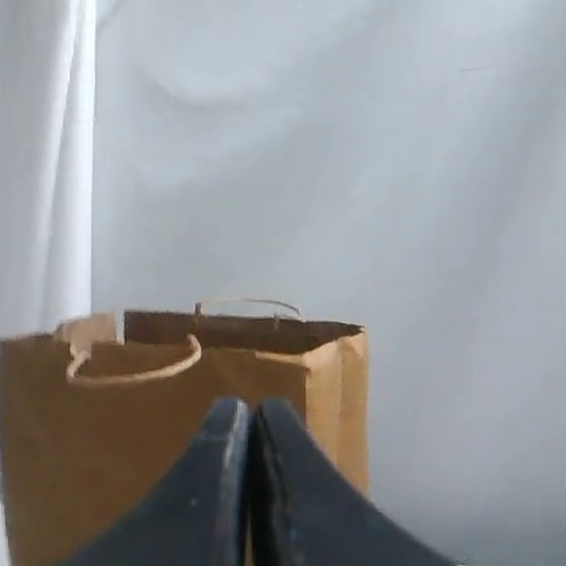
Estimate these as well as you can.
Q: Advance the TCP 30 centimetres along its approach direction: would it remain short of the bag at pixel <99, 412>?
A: no
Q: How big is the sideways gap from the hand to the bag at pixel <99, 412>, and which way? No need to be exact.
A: left by 8 centimetres
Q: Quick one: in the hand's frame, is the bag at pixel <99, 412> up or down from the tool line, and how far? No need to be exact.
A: down by 13 centimetres
